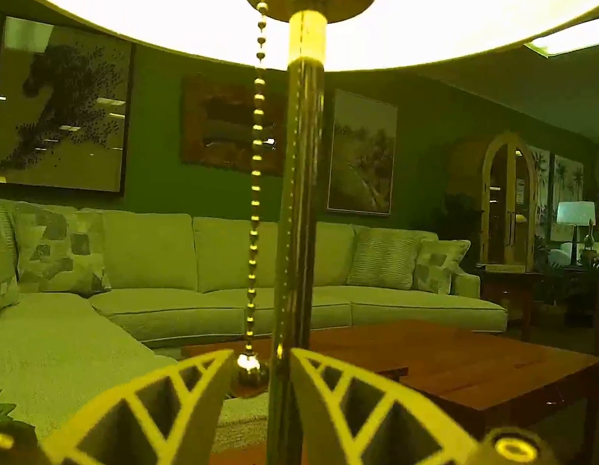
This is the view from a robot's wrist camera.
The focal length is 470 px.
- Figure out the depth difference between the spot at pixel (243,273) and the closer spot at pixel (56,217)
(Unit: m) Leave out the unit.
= 0.70
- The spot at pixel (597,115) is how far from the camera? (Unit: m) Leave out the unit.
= 4.87
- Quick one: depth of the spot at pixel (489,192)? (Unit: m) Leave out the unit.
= 4.04
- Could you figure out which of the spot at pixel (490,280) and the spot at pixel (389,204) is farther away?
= spot at pixel (389,204)
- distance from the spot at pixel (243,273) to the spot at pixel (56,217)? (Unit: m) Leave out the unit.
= 1.09
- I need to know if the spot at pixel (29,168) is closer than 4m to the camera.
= Yep
